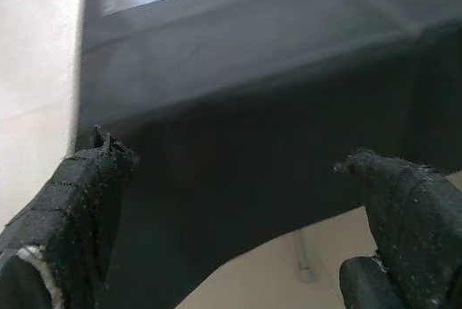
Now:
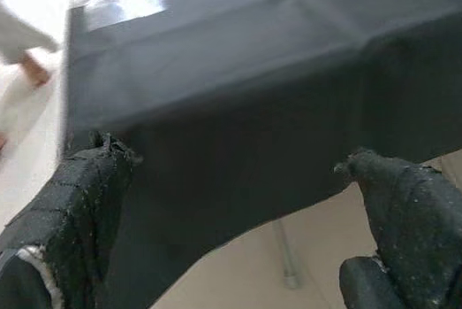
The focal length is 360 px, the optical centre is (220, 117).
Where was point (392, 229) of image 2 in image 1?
on the gripper
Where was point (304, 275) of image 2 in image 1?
[318, 269]
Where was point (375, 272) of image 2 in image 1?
on the gripper
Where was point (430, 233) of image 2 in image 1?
on the gripper
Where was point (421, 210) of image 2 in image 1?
on the gripper
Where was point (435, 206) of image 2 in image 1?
on the gripper
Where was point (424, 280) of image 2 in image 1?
on the gripper
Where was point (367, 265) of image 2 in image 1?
on the gripper
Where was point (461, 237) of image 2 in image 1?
on the gripper
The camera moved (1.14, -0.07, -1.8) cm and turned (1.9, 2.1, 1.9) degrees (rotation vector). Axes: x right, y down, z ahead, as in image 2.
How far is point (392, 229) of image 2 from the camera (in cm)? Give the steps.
Match in image 1: it moves with the camera, so can't triangulate
Estimated depth ≈ 8.3 cm
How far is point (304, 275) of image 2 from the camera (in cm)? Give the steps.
Match in image 1: (318, 269)
Lens distortion: small
Corrected for the turn = (318, 269) rotated by (-1.9, -2.1, -1.9) degrees = (310, 279)
Parallax in x = 310 - 304 = 6 px, too small to triangulate
Estimated depth ≈ 80.8 cm
